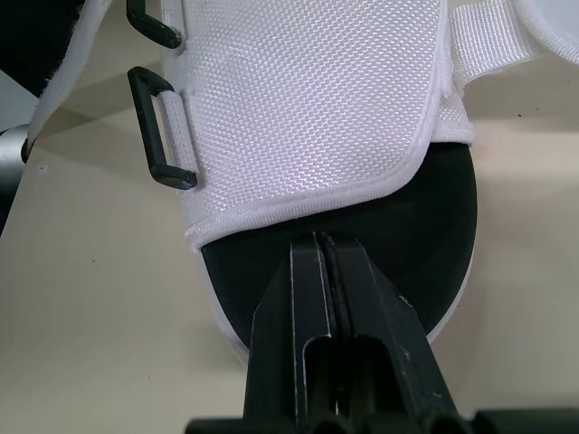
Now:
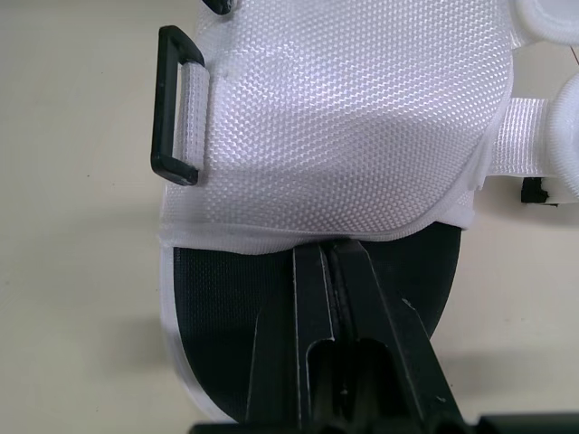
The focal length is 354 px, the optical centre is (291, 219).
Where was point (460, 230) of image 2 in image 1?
on the gripper
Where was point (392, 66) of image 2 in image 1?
moved
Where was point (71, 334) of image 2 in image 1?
hidden
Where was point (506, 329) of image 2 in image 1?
out of view
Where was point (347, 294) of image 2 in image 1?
on the gripper
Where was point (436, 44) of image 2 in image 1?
out of view
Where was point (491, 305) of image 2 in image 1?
out of view
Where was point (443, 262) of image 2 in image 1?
on the gripper
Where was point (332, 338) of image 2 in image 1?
on the gripper
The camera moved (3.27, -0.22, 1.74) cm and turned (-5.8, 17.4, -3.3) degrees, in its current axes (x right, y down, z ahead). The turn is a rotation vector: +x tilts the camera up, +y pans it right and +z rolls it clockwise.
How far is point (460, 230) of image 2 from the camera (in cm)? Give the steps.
In image 1: it moves with the camera, so can't triangulate
Estimated depth ≈ 11.4 cm
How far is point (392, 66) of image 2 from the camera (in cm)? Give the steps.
In image 1: it moved, so can't triangulate
Estimated depth ≈ 8.6 cm
